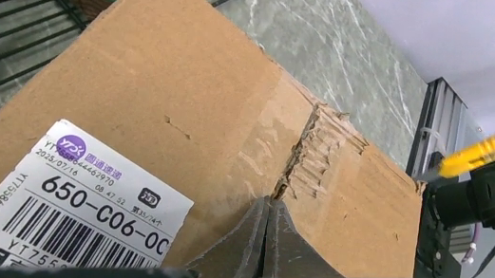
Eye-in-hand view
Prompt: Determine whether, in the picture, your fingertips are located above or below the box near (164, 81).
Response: below

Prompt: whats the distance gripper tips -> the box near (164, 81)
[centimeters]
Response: 6.2

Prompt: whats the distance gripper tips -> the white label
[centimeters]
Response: 7.0

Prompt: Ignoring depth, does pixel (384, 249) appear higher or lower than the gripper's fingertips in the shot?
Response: lower

